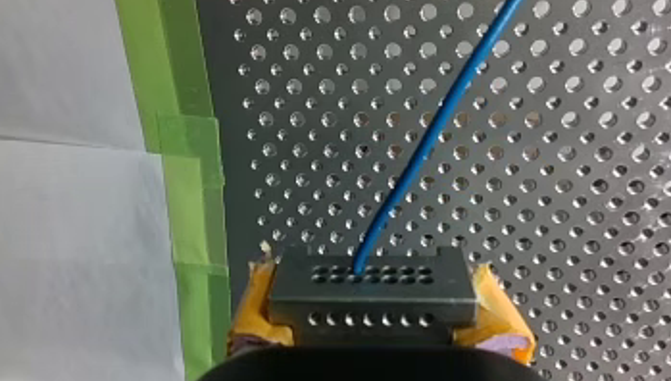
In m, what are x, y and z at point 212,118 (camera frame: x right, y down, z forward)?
(-0.077, -0.045, 0.368)

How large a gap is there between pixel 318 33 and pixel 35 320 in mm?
341

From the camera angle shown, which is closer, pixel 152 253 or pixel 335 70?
pixel 335 70

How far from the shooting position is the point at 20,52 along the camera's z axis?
380mm

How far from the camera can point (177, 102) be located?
369mm

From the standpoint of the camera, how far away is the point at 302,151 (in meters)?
0.37

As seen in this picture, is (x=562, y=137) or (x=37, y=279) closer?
(x=562, y=137)

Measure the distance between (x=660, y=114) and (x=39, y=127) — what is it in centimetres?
38.6

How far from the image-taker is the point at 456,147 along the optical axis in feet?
1.13

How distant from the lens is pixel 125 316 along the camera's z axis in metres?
0.45

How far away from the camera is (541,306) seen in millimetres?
373

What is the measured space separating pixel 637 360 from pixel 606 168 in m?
0.14

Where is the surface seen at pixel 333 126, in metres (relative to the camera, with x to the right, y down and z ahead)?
(-0.001, -0.039, 0.354)

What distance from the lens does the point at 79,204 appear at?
41.9cm

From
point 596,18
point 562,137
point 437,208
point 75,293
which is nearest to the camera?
point 596,18

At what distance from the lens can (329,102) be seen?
34.9 cm

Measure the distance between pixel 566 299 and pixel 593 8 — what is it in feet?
0.59

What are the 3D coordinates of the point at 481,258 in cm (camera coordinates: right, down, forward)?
(9.4, 4.4, 36.9)

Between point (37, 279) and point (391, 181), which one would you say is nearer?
point (391, 181)

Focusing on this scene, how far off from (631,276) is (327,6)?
0.25 metres

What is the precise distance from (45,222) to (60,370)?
0.15 metres

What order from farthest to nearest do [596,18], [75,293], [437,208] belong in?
[75,293] > [437,208] > [596,18]

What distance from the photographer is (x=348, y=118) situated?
0.35m
